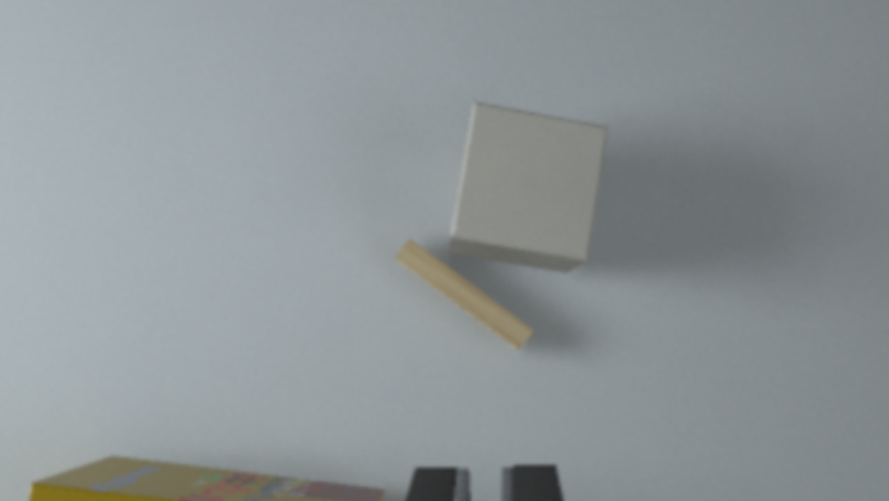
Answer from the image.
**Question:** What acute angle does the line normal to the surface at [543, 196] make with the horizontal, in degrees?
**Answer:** 90

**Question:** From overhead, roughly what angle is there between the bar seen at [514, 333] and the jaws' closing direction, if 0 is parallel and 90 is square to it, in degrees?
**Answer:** 38

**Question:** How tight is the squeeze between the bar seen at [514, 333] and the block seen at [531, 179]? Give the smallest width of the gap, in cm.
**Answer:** 0.6

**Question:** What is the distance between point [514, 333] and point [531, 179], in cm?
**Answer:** 6.5

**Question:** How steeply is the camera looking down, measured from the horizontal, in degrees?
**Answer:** 83

